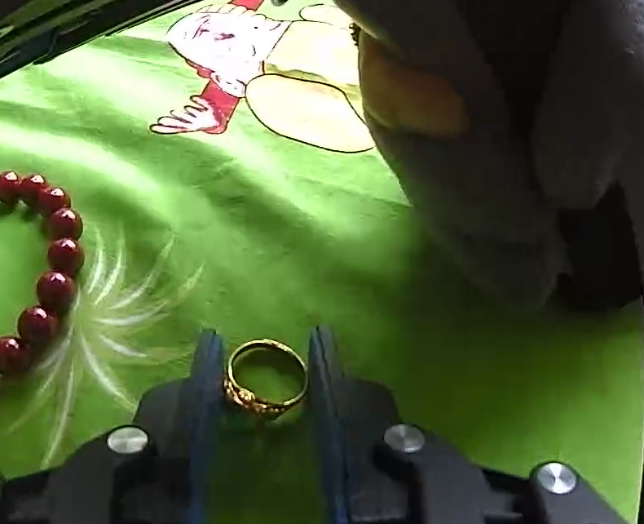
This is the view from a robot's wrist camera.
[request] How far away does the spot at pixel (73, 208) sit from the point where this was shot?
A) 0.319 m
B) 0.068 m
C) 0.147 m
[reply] C
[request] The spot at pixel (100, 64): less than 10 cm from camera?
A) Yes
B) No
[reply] B
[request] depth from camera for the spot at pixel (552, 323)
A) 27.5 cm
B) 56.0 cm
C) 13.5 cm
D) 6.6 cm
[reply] C
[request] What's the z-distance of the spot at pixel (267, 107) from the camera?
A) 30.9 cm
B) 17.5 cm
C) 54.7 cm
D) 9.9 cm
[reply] B
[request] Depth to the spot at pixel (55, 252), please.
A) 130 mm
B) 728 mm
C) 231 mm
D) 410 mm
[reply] A
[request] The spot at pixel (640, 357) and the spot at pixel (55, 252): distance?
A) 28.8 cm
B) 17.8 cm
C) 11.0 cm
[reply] B
